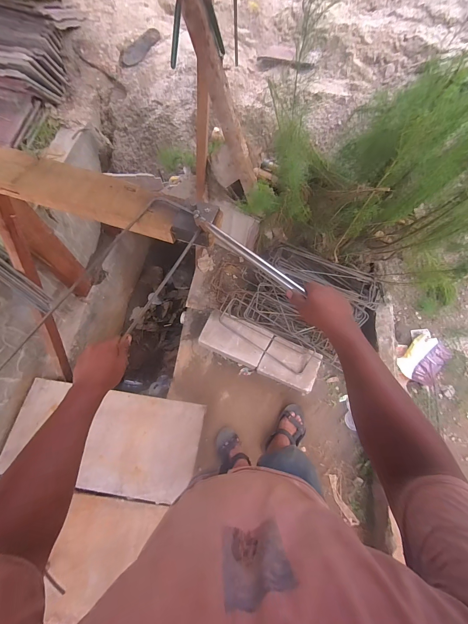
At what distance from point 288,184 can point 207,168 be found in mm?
365

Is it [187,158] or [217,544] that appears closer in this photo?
[217,544]

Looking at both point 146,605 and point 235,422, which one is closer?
point 146,605

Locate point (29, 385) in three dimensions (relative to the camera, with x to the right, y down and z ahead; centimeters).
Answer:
(-93.9, 33.9, 127.0)

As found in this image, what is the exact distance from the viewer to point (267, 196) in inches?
45.09

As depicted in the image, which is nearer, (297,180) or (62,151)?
(297,180)

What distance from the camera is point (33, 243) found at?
117.8 cm

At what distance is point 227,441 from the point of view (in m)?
1.254

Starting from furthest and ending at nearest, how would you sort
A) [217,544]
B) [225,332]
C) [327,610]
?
[225,332] → [217,544] → [327,610]

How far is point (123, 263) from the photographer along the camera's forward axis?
1.843 m

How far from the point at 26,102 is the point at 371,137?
1.489 meters

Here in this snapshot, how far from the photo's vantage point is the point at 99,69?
1.385m

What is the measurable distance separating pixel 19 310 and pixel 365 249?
1606mm

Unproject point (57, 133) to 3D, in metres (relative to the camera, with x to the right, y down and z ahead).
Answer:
(-0.843, -0.849, 1.315)

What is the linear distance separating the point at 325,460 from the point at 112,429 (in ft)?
3.107

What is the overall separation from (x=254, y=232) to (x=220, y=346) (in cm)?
58.9

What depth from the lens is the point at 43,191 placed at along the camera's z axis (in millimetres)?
685

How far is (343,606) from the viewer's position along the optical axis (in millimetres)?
192

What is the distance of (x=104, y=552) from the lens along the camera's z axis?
1.036 meters

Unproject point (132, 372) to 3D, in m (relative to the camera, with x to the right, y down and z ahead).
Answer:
(-0.708, 0.423, 1.929)

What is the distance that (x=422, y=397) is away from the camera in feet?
4.273

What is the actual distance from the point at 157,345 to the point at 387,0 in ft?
9.216

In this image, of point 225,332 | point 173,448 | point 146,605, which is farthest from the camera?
point 225,332
